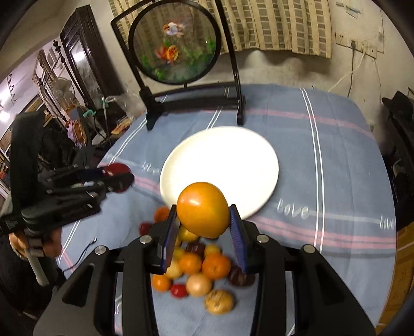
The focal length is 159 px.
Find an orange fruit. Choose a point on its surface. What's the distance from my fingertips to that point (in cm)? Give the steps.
Where the fingertips would meet: pixel (206, 212), depth ≈ 12.9 cm
Orange fruit: pixel (203, 217), depth ≈ 9.7 cm
Ahead = object depth - fingertip depth = 9.7 - 12.9 = -3.2 cm
Right of the fingertips ≈ -0.2 cm
Down from the fingertips ≈ -0.6 cm
Distance = √(ahead² + right² + down²) = √((-3.2)² + (-0.2)² + (-0.6)²) = 3.3 cm
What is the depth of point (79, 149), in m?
1.523
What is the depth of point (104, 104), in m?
1.338
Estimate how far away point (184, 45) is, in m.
0.350
